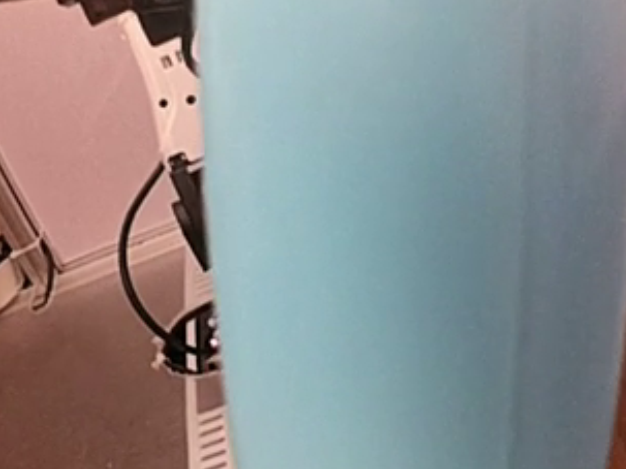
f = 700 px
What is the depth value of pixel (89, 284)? Roughly 68.6 centimeters from the viewpoint.
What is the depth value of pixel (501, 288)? Roughly 4.4 centimeters from the viewpoint.
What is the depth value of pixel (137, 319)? Roughly 60.4 centimeters from the viewpoint.
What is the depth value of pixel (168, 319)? Roughly 58.9 centimeters from the viewpoint.
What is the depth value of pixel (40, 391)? Roughly 56.0 centimeters from the viewpoint.
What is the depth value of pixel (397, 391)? Roughly 4.6 centimeters from the viewpoint.
